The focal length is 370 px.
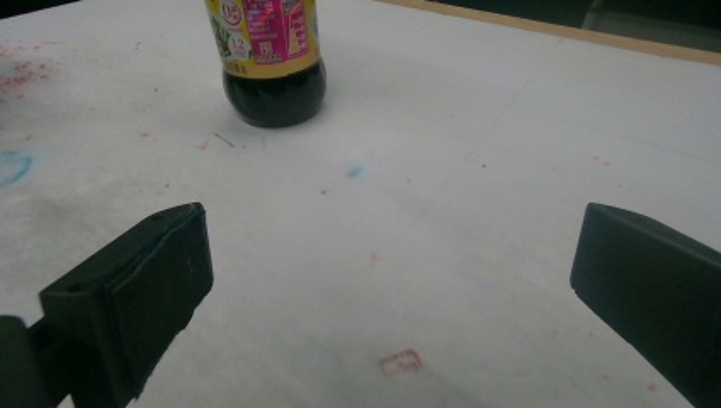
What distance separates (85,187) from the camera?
195 millimetres

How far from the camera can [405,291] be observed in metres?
0.15

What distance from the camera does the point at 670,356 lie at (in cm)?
6.9

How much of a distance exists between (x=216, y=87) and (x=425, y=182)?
18.1 cm

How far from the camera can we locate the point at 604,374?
12.5 centimetres

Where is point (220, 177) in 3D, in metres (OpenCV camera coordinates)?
(-0.076, -0.014, 0.201)

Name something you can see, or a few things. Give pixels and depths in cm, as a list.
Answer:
- bottle [269,58]: 20.3 cm

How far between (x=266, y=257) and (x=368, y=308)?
5.1 cm

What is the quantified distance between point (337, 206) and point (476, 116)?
123mm

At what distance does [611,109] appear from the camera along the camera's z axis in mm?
253

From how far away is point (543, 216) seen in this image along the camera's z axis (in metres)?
0.18

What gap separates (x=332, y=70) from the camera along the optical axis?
298 millimetres

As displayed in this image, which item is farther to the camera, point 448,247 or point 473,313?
point 448,247

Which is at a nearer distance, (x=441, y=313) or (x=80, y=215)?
(x=441, y=313)

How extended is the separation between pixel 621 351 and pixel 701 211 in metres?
0.10

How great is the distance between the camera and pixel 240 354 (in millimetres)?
130

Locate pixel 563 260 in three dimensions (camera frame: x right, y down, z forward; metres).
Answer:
(0.088, 0.025, 0.160)

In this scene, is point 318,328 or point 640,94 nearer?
point 318,328
